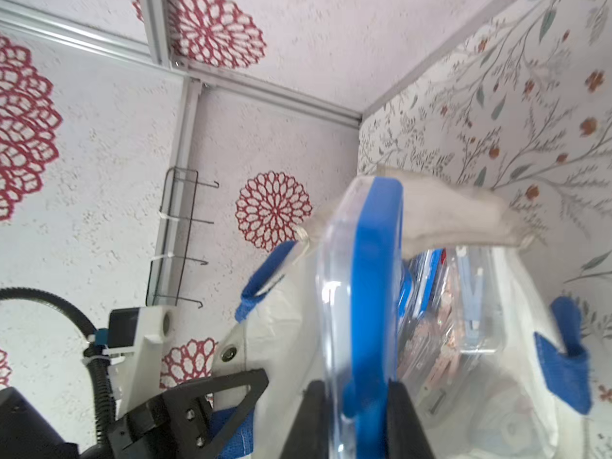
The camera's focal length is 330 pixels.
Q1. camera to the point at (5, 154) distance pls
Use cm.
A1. 62.0 cm

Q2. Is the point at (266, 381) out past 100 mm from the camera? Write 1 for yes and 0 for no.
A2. 1

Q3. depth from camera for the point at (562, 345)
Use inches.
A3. 6.5 in

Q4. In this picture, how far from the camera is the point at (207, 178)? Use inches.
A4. 27.7 in

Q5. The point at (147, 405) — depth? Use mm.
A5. 281 mm

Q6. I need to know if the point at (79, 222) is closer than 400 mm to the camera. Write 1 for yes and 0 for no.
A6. 0

